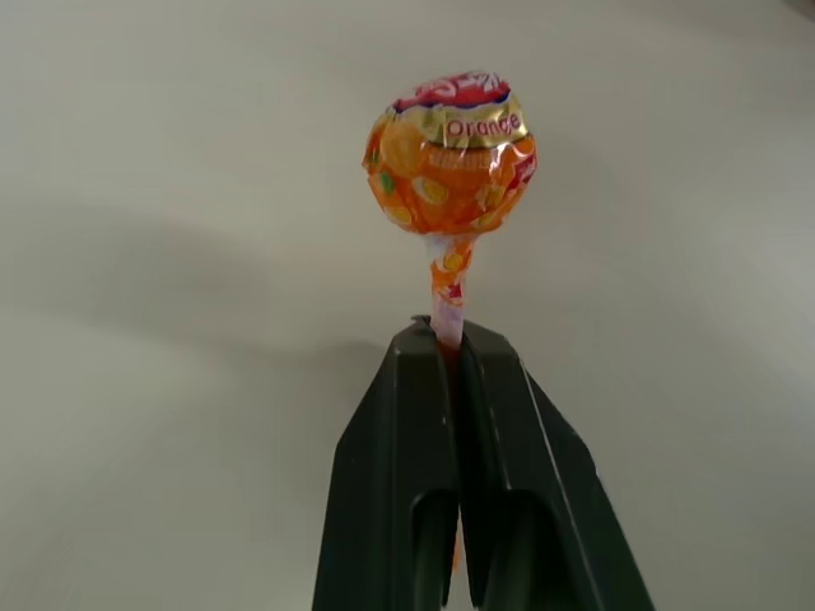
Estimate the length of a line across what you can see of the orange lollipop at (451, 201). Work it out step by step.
Actual span ~ 2.4 cm
Edges: (400, 227), (536, 159)
Apparent span = sqrt((536 - 400)**2 + (227 - 159)**2) = 152 px
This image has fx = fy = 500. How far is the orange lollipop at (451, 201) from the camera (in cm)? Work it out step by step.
Distance = focal length * actual span / apparent span = 500 * 2.4 / 152 = 7.9 cm
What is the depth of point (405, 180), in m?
0.076
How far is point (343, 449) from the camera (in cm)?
6.6
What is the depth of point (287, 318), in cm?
10.8
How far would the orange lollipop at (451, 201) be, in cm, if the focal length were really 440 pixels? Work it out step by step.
Distance = focal length * actual span / apparent span = 440 * 2.4 / 152 = 6.9 cm
